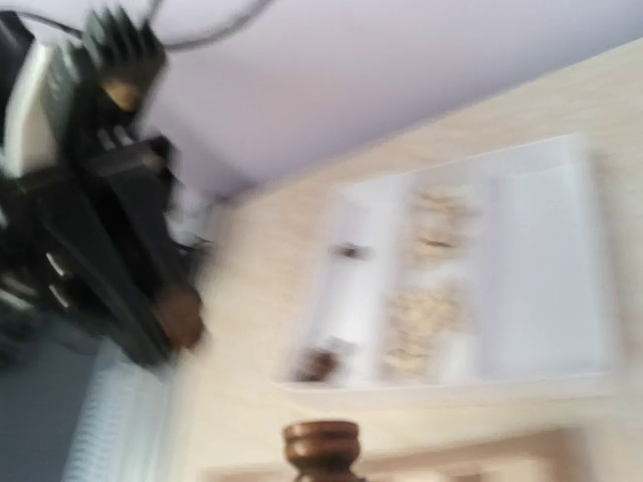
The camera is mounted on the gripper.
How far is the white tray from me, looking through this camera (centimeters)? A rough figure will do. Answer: Approximately 43cm.
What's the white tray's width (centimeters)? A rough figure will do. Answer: The white tray: about 27cm.
